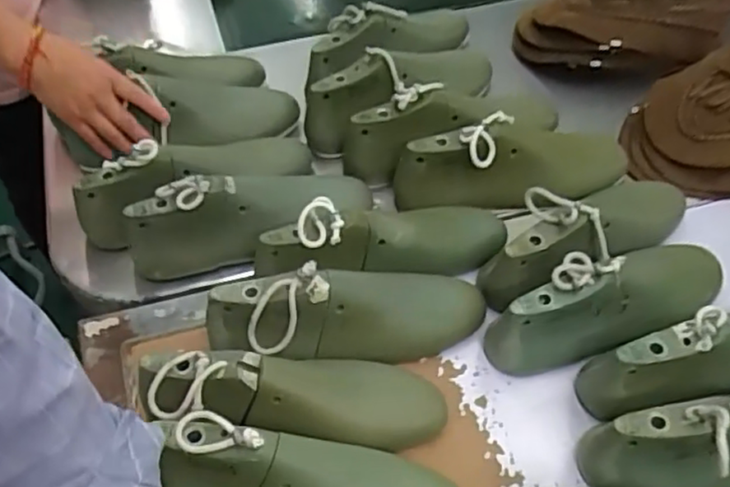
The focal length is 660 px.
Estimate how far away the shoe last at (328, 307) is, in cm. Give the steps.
Opposite edges: (205, 307), (483, 318)
Physical size ≈ 25.4 cm
Size in pixels = √((483 - 205)² + (318 - 307)²) = 278 px
Depth = focal length · physical size / size in pixels = 660 · 25.4 / 278 = 60.3 cm
